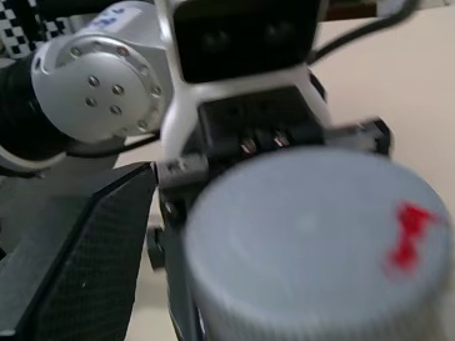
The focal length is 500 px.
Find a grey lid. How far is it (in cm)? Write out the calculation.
Position in the image: (290, 237)
Opposite edges: (187, 257), (452, 232)
Size in the image = sqrt((452 - 187)**2 + (257 - 232)**2) = 266 px
Physical size ~ 4.5 cm
Depth = focal length * physical size / size in the image = 500 * 4.5 / 266 = 8.5 cm
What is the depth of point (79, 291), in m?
0.07
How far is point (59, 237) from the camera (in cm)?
6.6
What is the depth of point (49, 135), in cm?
25.5
